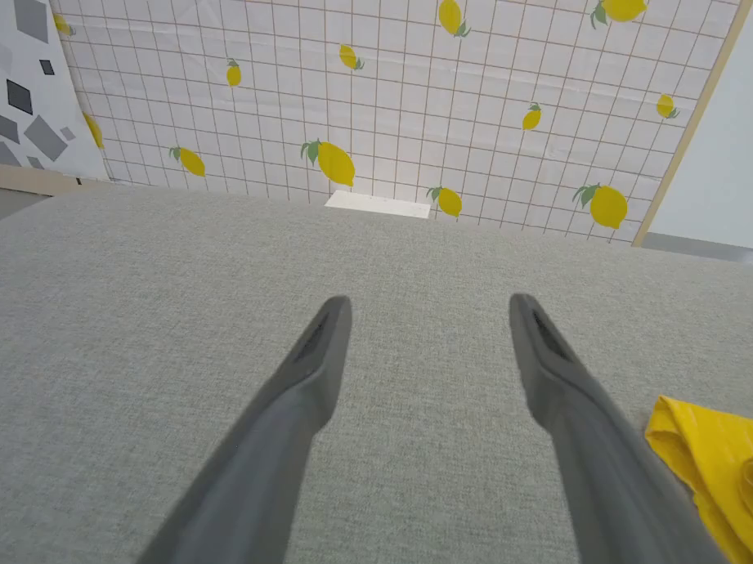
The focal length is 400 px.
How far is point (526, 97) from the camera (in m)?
0.734
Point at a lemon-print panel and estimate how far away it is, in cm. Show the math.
Position in the image: (383, 98)
Endpoints: (97, 122), (696, 122)
Size in the image = 696 - 97 = 599 px
Actual size ≈ 123.8 cm
Distance from the camera = focal length × actual size / size in the image = 400 × 123.8 / 599 = 82.7 cm
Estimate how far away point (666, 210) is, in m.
0.993
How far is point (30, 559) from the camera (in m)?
0.132
